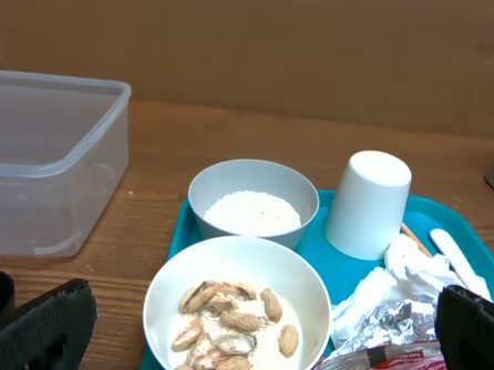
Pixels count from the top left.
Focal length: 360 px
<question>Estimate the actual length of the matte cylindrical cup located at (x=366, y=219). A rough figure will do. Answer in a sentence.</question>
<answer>Lengthwise, the matte cylindrical cup located at (x=366, y=219) comes in at around 10 cm.</answer>
